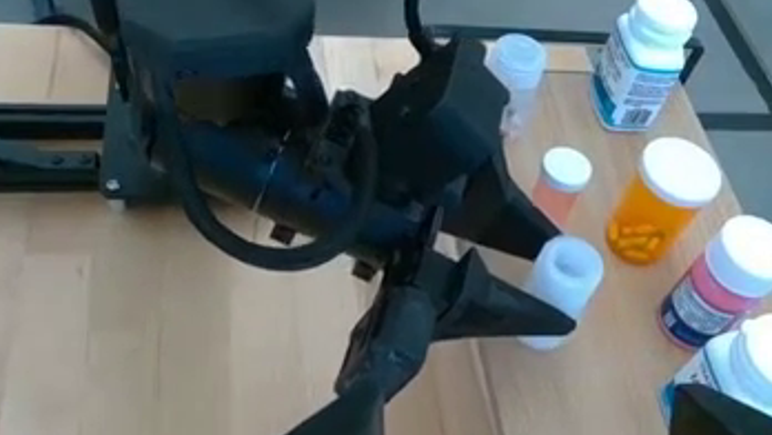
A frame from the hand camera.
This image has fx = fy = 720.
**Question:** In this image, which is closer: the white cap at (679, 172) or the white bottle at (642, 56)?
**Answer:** the white cap

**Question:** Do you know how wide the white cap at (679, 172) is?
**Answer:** 1.7 inches

